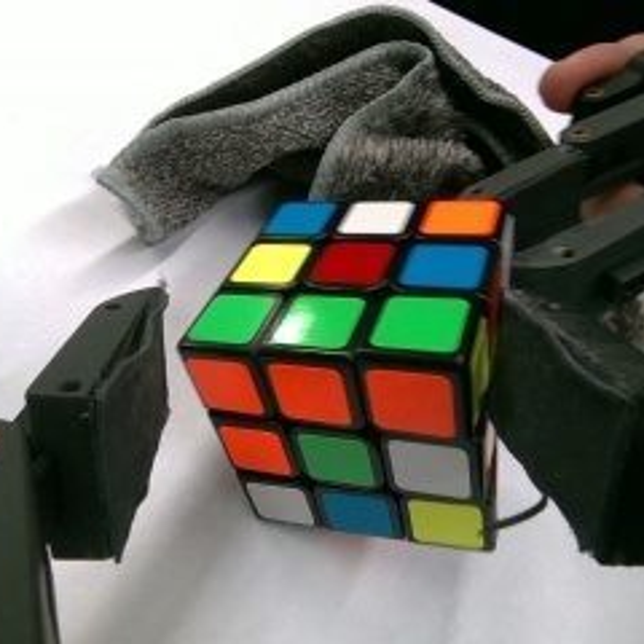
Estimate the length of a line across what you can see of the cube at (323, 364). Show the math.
Actual span: about 5.0 cm
Opposite edges: (182, 357), (488, 374)
Span in pixels = sqrt((488 - 182)^2 + (374 - 357)^2) = 306 px
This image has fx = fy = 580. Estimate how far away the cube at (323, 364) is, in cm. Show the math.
Depth = focal length * actual span / span in pixels = 580 * 5.0 / 306 = 9.5 cm
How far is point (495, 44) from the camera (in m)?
0.444
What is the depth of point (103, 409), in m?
0.073
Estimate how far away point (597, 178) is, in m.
0.165
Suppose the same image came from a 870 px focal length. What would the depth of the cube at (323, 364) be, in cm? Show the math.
Depth = focal length * actual span / span in pixels = 870 * 5.0 / 306 = 14.2 cm
